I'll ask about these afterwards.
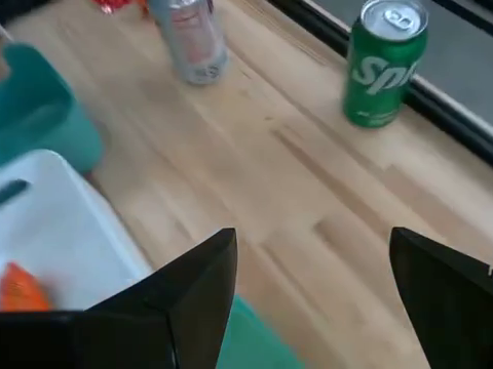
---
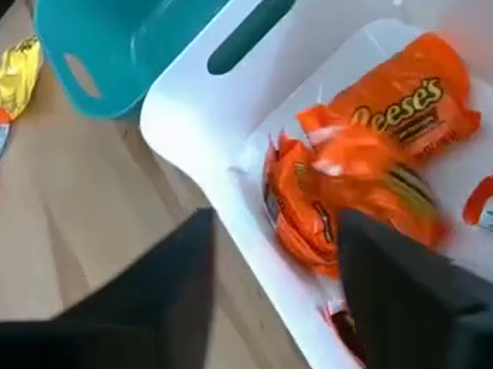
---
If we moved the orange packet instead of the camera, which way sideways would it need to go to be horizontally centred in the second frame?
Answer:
Left
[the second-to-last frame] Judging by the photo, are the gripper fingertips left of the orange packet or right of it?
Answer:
Right
